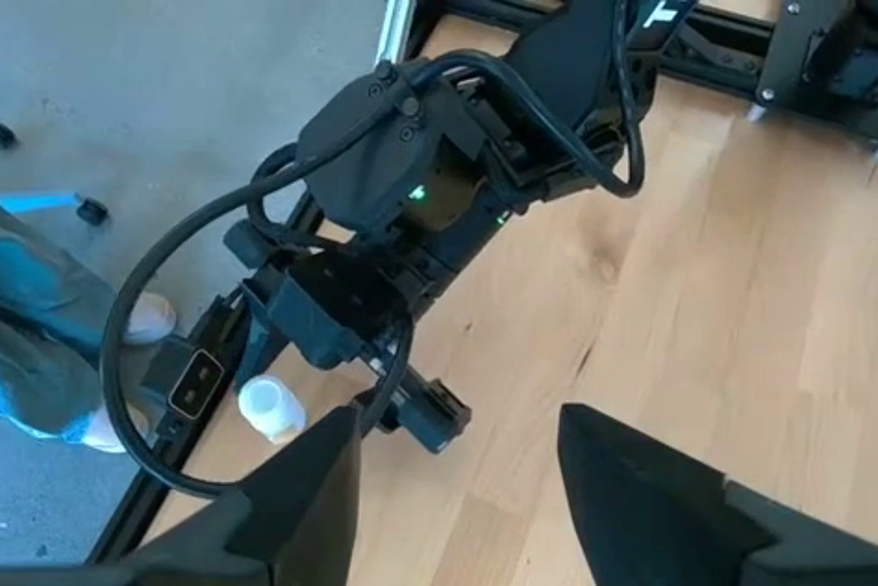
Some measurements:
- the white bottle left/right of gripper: Left
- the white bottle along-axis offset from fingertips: 244 mm
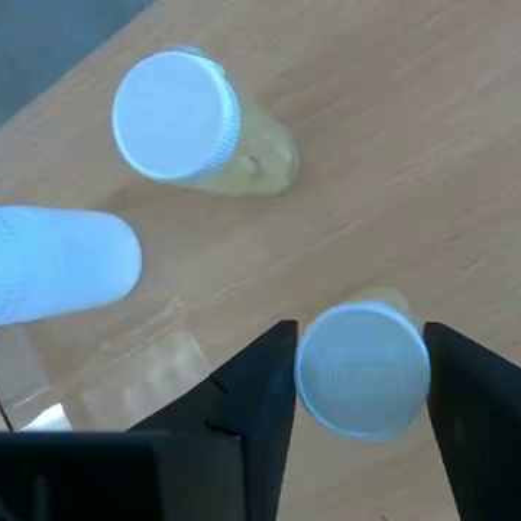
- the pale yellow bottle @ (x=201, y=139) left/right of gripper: Left
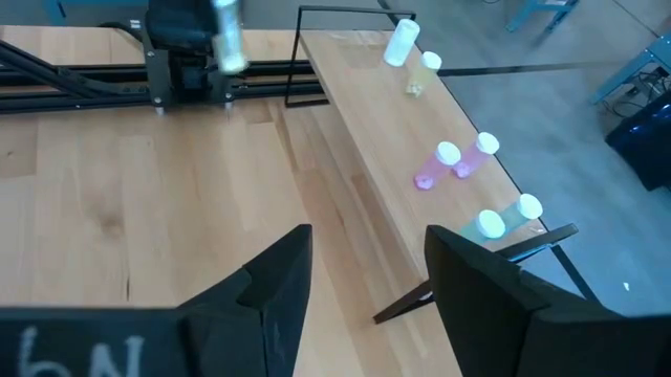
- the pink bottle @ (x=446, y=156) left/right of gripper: Right
